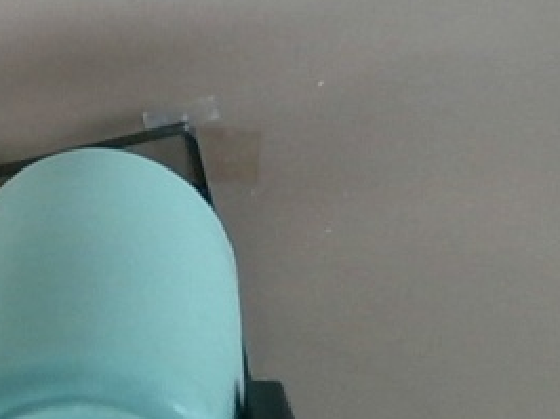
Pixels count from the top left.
Query: Estimate the camera's range to the mint green cup at <78, 396>. In mm, please. Reply in plain English.
Result: The camera is 126 mm from the mint green cup at <78, 396>.
Query: Pixel <352, 232> — depth? In mm, please. Reply in plain English.
Result: 363 mm.
Query: I'm trying to tell which is farther from the camera, pixel <209, 396> or pixel <228, 222>. Reply in plain English.
Result: pixel <228, 222>
Query: Please report the distance between the lens and pixel <441, 226>. In mm, please. Reply in plain English.
Result: About 369 mm.
Query: Please report the distance between the lens and pixel <205, 104>. In mm, please. Reply in plain English.
Result: 333 mm or so.
